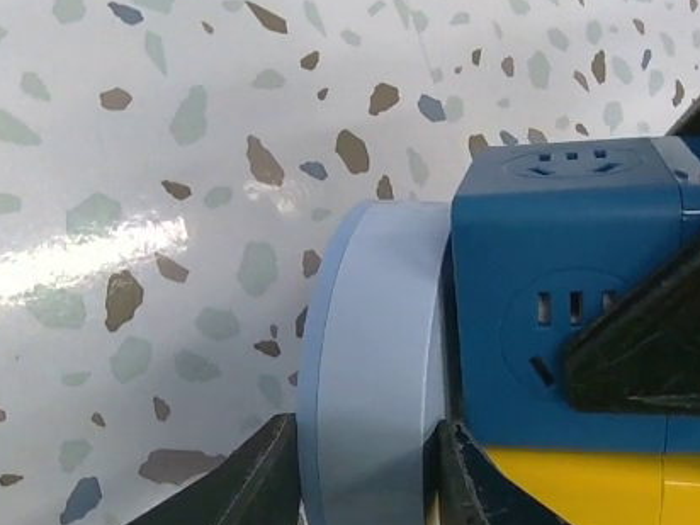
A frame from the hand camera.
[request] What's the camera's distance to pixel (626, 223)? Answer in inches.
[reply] 5
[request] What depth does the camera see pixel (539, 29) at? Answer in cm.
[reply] 35
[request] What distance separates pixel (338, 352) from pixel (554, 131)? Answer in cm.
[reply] 25
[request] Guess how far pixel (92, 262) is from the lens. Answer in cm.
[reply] 22
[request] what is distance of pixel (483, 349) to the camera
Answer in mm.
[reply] 138
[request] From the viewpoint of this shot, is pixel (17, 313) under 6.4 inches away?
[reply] Nope.
